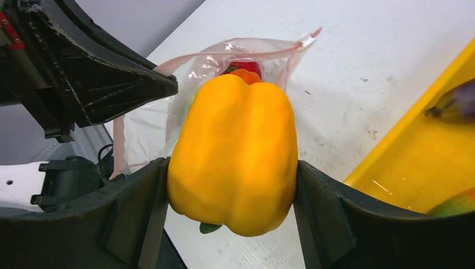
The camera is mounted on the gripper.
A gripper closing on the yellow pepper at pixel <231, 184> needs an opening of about 6.3 centimetres.
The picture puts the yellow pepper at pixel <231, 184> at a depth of 11.8 centimetres.
